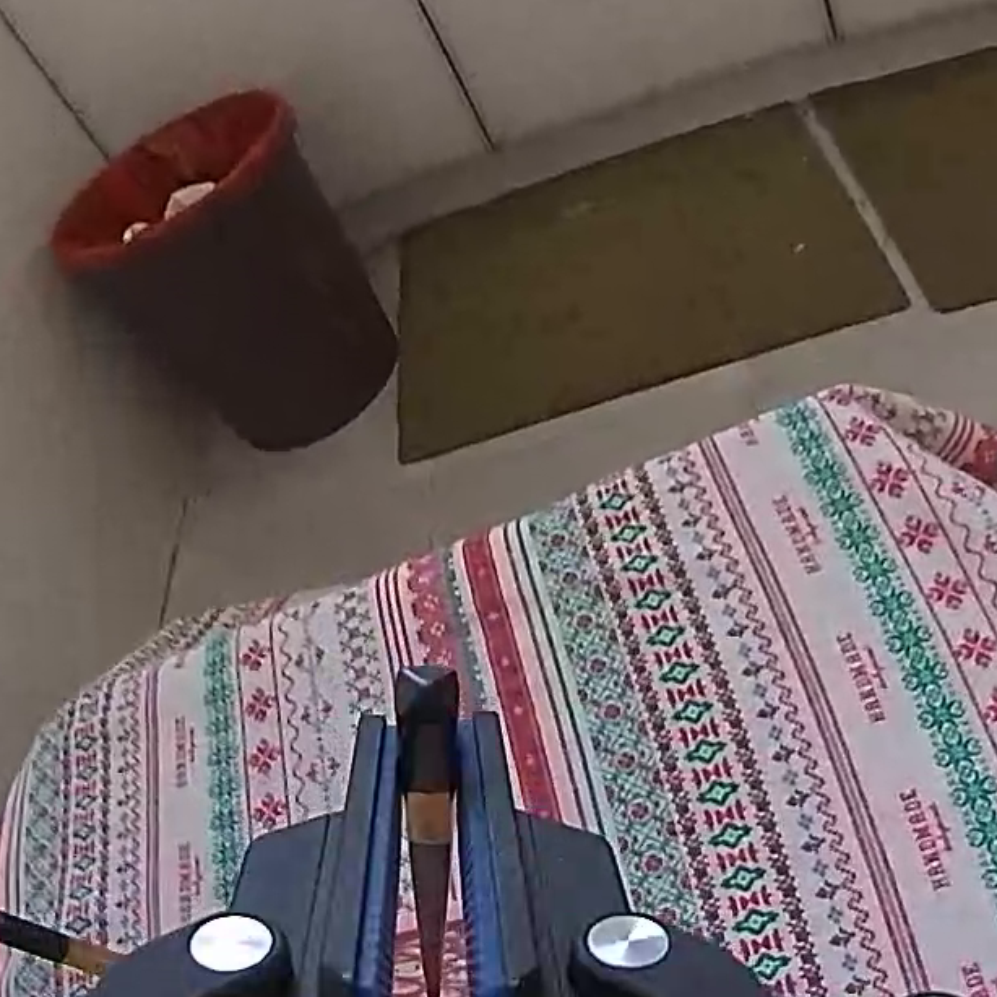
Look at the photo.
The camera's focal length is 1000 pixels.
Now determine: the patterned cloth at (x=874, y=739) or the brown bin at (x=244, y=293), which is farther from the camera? brown bin
